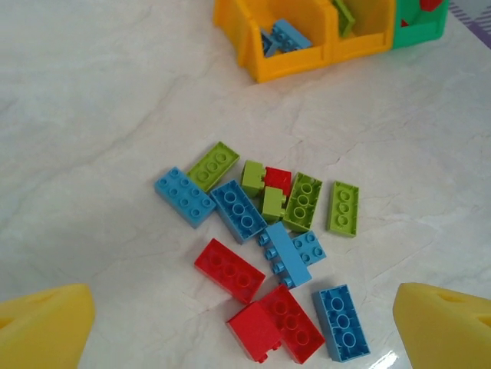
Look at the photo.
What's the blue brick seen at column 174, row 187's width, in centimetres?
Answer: Best guess: 3.4 centimetres.
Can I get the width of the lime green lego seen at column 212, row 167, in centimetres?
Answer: My estimate is 3.2 centimetres.
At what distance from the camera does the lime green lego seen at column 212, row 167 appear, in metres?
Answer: I'd say 0.349 metres.
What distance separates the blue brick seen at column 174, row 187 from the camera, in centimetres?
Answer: It's 31.5 centimetres away.
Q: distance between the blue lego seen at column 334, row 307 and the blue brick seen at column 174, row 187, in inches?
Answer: approx 8.0 inches
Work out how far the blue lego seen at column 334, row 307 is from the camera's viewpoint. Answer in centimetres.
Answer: I'd say 29.8 centimetres.
